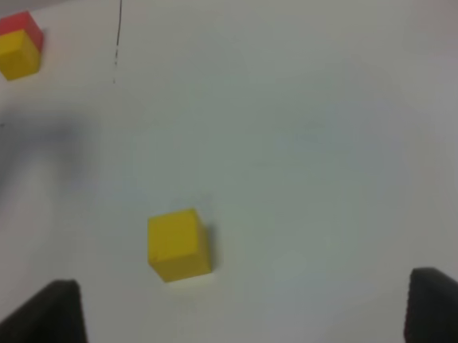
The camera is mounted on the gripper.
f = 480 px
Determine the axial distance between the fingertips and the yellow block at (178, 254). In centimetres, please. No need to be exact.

22cm

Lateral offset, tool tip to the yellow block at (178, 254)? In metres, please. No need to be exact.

Left 0.03m

